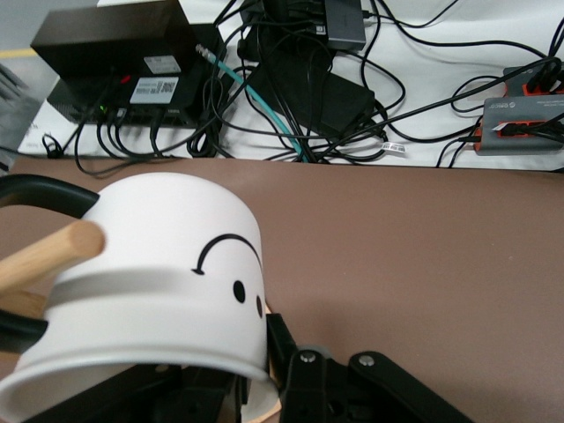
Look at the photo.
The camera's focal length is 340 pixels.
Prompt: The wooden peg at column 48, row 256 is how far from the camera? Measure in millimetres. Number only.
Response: 90

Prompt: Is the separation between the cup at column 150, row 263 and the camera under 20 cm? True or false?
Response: true

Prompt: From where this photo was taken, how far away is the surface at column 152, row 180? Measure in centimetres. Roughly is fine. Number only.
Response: 14

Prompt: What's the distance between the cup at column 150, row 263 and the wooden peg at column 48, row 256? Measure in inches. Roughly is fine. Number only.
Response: 1

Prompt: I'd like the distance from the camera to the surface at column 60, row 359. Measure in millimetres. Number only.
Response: 91

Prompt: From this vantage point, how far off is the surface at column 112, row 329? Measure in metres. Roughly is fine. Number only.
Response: 0.09

